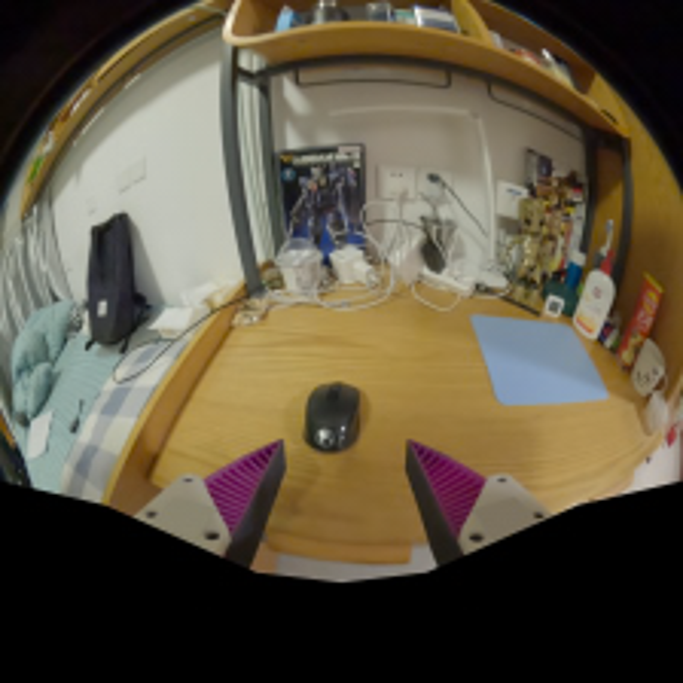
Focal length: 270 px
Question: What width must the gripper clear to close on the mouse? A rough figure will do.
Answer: 6 centimeters

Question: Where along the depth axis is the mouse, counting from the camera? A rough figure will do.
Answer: 28 centimeters

